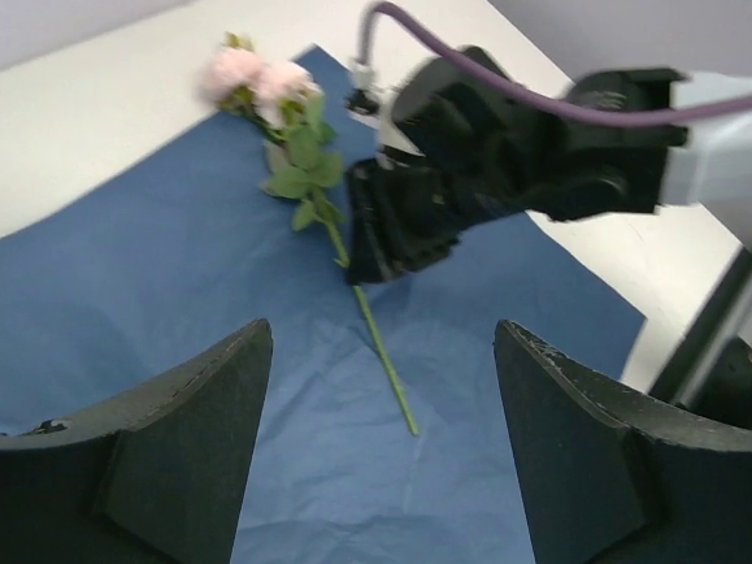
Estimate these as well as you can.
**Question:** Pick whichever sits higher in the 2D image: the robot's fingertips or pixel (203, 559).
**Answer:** the robot's fingertips

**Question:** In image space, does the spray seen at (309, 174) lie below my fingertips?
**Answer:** no

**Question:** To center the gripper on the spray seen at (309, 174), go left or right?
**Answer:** left

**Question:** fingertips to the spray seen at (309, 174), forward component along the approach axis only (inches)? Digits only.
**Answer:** 12.9

